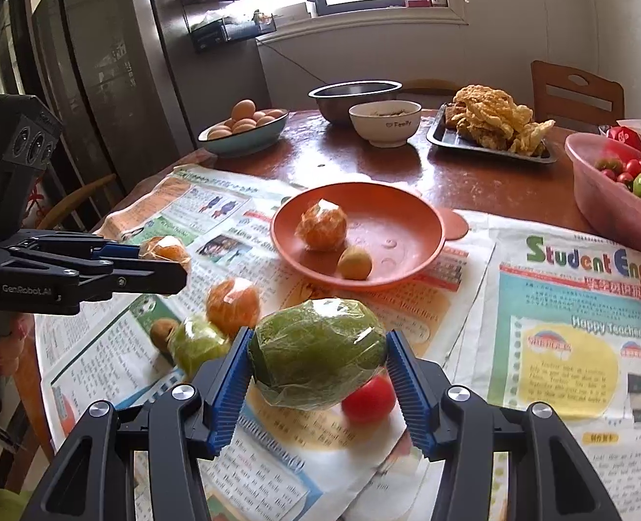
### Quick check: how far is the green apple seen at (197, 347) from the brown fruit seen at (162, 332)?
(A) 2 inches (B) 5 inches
A

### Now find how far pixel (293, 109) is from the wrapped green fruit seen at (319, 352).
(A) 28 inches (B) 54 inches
B

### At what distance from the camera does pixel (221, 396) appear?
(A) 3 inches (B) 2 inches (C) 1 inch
A

